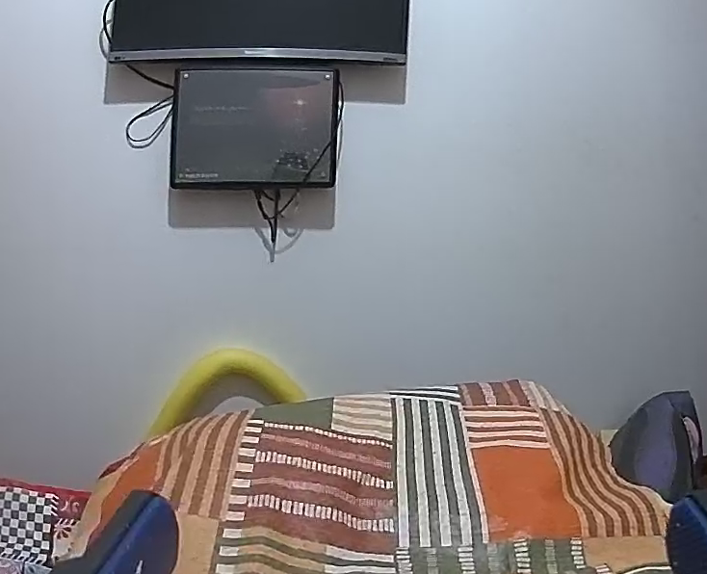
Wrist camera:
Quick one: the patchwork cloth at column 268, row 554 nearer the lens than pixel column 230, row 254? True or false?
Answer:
true
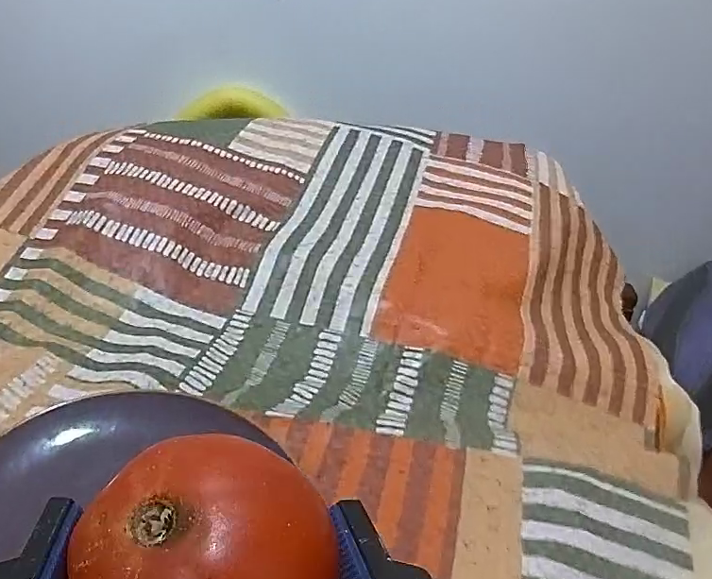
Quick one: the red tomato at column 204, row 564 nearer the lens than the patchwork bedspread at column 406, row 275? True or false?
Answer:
true
